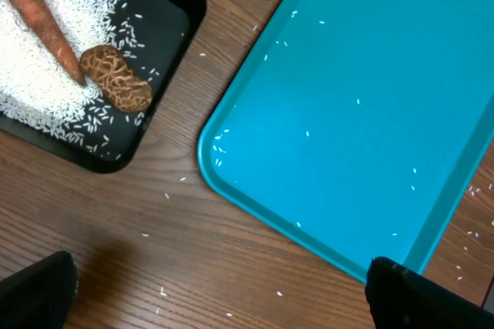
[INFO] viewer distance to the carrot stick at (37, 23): 25cm
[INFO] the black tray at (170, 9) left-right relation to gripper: Left
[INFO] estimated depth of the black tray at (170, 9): 30cm
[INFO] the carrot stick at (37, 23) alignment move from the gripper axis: Left: 15cm; up: 6cm
